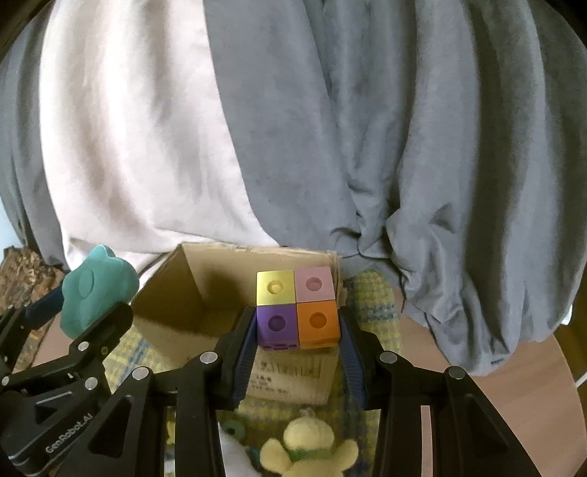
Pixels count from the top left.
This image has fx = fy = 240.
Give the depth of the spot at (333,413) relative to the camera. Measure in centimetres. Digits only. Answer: 24.3
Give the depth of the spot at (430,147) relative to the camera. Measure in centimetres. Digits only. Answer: 22.1
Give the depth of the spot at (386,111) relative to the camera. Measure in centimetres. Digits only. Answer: 31.8
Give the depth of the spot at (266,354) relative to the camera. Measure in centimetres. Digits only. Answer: 18.1
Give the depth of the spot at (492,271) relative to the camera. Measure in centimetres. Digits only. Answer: 25.9
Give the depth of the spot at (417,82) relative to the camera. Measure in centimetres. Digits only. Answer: 19.0
